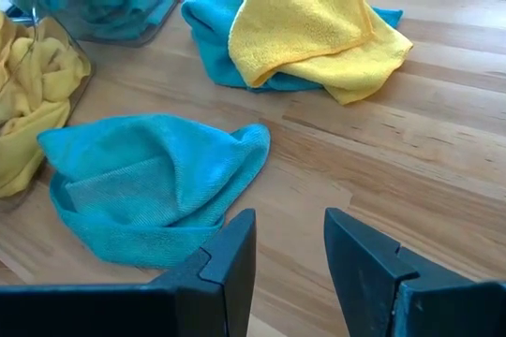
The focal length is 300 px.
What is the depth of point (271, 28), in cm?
29.8
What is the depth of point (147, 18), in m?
0.420
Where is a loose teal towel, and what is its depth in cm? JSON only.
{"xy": [147, 187], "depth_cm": 29.9}
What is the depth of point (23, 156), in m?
0.353
